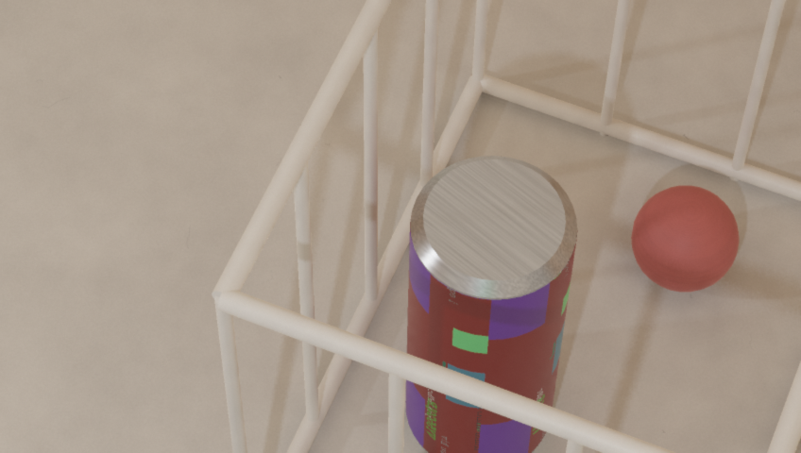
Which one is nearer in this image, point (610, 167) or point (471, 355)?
point (471, 355)

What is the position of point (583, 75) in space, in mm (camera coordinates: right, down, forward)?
(73, -60, 917)

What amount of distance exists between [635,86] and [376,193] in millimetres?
166

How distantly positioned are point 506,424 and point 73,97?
237 mm

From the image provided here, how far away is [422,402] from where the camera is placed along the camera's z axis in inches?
31.36

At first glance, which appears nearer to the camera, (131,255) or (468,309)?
(468,309)

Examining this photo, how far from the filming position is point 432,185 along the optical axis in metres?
0.732

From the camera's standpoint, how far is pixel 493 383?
763 mm

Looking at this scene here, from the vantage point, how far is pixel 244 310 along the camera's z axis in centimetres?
65.0

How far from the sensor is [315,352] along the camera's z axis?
2.574 ft

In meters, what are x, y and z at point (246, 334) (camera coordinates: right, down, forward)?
(-0.057, 0.040, 0.854)

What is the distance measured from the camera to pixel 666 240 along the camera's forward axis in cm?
83.7

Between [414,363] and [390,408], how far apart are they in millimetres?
29

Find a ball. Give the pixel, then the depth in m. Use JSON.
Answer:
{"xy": [685, 238], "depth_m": 0.835}

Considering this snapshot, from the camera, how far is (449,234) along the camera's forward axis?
0.721m

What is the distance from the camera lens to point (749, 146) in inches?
35.45

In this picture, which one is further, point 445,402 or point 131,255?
point 131,255

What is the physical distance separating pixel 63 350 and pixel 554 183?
218mm
